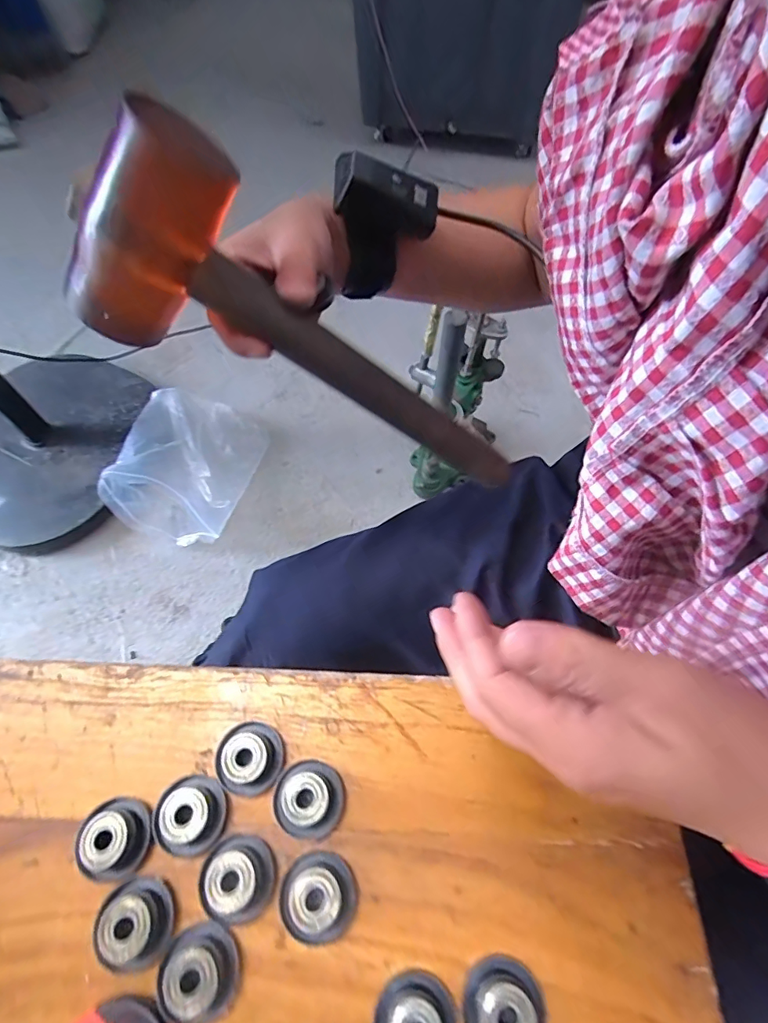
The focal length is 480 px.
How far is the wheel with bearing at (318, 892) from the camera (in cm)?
21.1
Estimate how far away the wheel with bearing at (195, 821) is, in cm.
22.5
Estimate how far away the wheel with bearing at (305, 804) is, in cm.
22.9
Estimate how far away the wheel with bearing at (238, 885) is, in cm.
21.3
